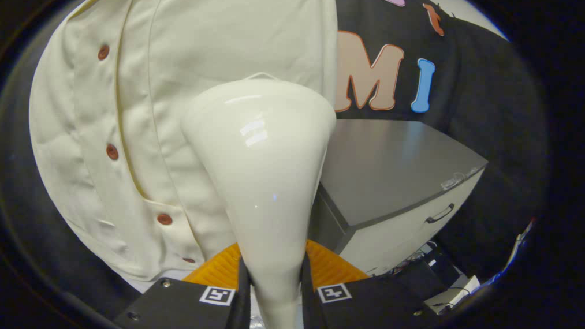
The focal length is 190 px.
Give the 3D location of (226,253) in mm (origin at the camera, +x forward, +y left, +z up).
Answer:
(109, 43, -69)

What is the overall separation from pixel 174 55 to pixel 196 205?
5.50 inches

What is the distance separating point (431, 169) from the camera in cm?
26.2

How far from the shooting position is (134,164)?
4.46 inches

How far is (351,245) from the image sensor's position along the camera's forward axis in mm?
196

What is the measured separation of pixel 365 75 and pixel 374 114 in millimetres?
179

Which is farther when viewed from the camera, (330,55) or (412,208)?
(412,208)

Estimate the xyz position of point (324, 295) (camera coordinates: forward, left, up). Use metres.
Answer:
(0.061, -0.015, -0.064)

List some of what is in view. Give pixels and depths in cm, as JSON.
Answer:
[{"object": "hanging cream buttoned shirt", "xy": [180, 62], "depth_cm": 9.3}, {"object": "grey cabinet", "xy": [399, 178], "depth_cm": 23.7}]

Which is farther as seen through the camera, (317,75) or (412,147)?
(412,147)

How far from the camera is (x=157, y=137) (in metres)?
0.112

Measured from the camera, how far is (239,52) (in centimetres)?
10.2

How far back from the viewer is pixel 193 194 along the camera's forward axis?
0.140 meters

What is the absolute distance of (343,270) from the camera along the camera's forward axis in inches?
3.51

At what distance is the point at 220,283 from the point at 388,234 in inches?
9.10

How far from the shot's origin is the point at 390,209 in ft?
0.598

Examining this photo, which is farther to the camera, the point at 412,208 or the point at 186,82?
the point at 412,208

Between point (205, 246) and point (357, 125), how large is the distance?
16.16 inches
